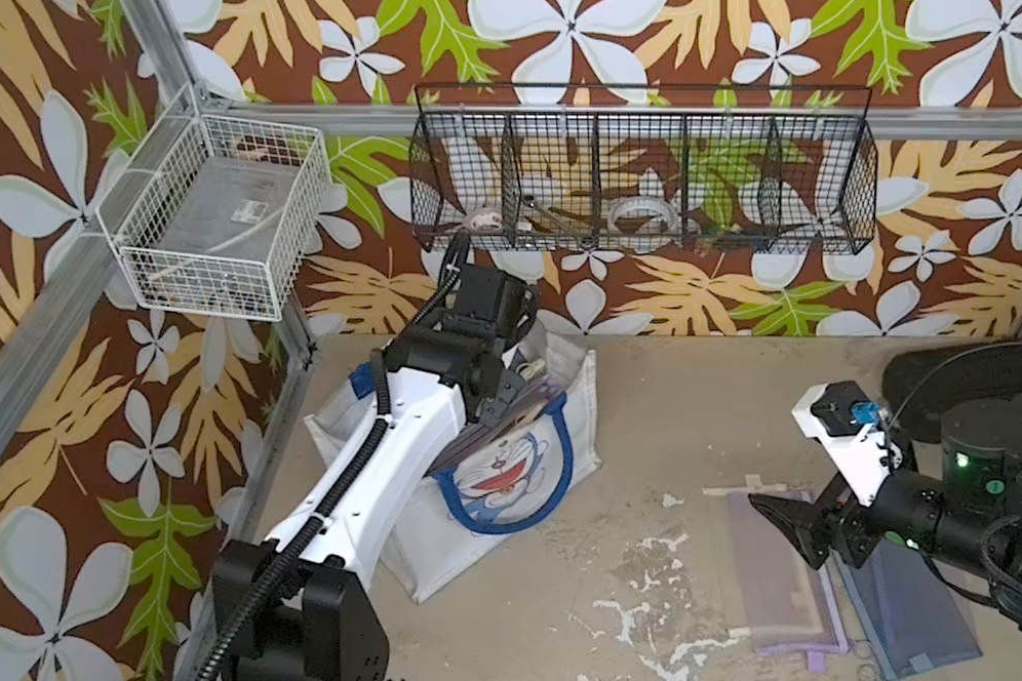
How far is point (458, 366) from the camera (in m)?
0.600
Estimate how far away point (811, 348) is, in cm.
123.9
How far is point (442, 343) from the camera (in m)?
0.621
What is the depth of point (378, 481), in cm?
52.5
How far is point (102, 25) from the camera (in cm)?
79.9
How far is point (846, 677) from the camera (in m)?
0.892
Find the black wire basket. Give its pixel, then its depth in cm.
(513, 166), 98.5 cm
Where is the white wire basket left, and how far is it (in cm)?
(202, 212), 87.6 cm
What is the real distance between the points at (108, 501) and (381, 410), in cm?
45.3
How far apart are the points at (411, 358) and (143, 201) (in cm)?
43.5
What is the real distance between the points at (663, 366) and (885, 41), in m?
0.552
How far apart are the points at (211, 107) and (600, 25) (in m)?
0.494
